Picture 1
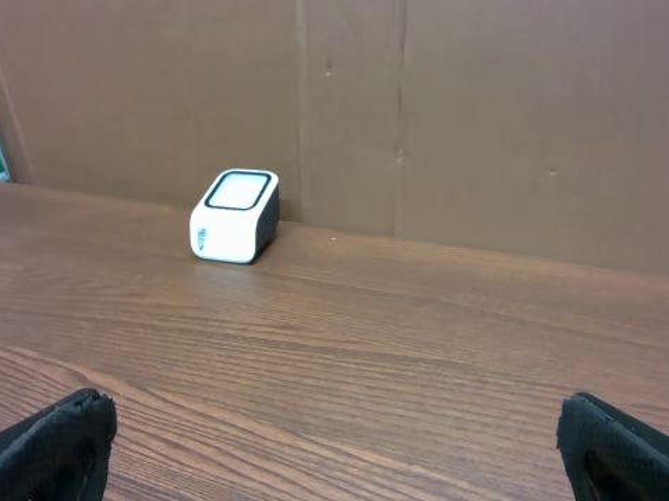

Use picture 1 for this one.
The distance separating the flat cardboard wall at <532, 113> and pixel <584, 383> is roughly 317 mm.
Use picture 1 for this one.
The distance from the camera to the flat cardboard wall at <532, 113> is 527 mm.
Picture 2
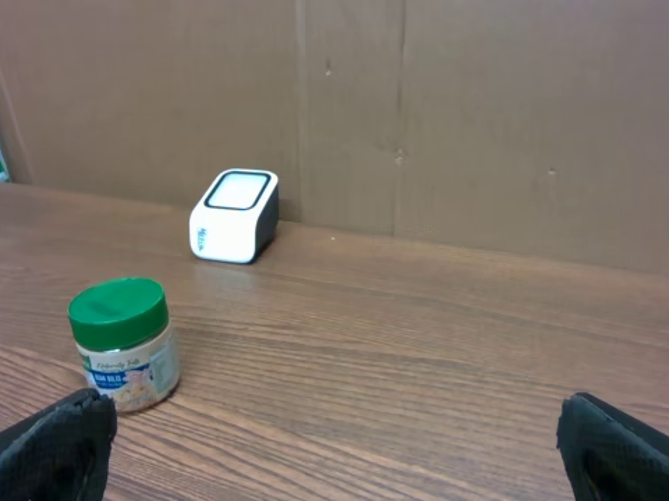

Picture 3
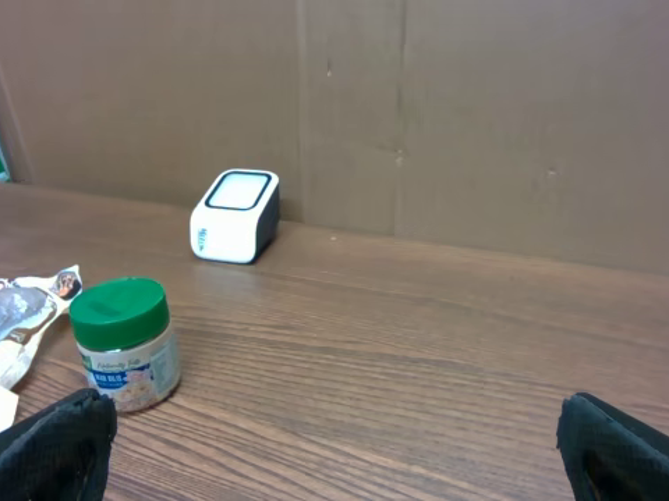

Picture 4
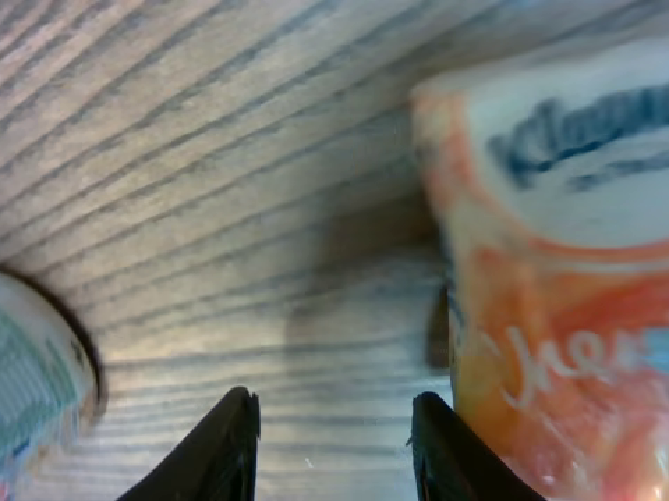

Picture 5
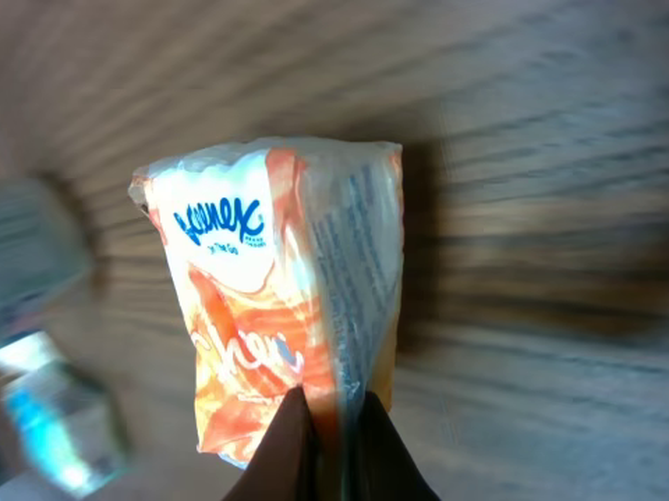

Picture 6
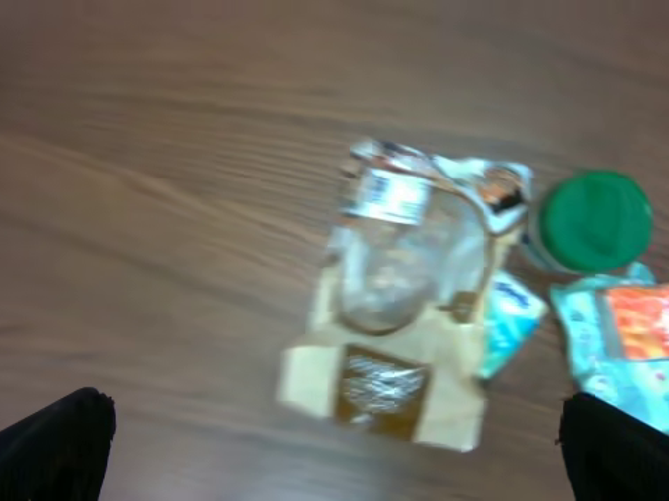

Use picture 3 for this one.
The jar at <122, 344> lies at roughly 316 mm from the camera.
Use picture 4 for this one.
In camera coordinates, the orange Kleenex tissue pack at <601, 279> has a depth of 62 mm.
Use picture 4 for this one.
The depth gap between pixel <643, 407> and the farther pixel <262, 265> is 44 mm.
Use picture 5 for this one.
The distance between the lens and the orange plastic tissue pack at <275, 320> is 85 mm.
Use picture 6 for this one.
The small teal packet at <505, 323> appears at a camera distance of 334 mm.
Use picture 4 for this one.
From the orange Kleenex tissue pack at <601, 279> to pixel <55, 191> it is 129 mm.
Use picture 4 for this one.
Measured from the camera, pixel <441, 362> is 104 mm away.
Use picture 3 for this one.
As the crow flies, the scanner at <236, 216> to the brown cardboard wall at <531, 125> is 373 mm.
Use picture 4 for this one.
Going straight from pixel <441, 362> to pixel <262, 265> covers 48 mm.
